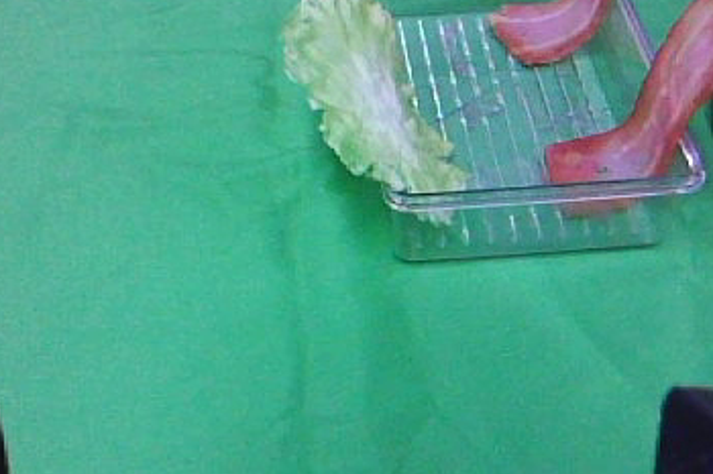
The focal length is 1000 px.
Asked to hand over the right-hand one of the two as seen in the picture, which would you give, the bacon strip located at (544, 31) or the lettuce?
the bacon strip
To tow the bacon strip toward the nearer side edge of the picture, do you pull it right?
yes
